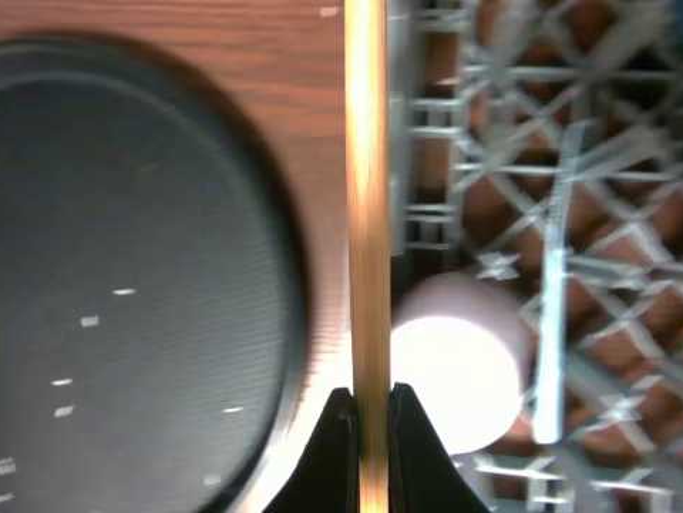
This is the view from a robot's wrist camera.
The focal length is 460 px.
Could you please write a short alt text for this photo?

A gripper holds a slim stick above a wooden surface, between a round dark object and a grey lattice rack.

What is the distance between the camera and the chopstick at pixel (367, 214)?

78mm.

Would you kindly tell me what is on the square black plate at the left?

The black plate-like object is round, not square, and looks empty.

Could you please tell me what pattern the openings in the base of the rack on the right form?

A crisscross lattice

